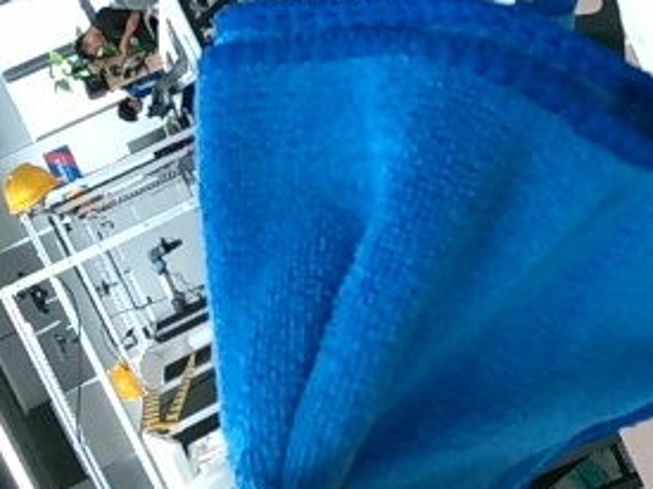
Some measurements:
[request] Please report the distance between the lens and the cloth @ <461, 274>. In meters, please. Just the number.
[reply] 0.159
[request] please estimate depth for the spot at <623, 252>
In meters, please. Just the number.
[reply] 0.164
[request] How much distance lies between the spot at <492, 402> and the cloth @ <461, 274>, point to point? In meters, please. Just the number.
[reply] 0.027
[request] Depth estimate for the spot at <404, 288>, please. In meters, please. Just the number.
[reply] 0.154
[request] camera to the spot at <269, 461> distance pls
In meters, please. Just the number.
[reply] 0.151
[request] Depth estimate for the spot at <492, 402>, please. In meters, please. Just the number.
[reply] 0.169
